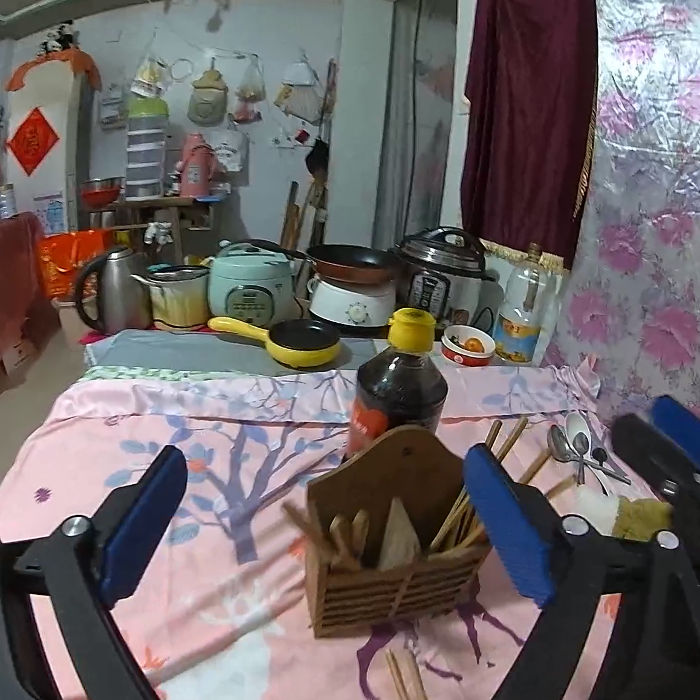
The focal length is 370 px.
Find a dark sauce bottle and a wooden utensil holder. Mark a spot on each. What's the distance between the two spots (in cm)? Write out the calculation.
Dark sauce bottle: pixel (399, 393), depth: about 27.2 cm
Wooden utensil holder: pixel (395, 547), depth: about 25.5 cm
Offset across the image: about 12.0 cm
Depth offset = 27.2 - 25.5 = 1.7 cm
Total distance = sqrt(offset across the image^2 + depth offset^2) = sqrt(12.0^2 + 1.7^2) = 12.1 cm
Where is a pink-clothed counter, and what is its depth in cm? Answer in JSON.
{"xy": [133, 468], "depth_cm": 43.0}
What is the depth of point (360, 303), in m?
0.890
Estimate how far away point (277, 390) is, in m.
0.620
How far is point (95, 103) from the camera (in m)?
1.690
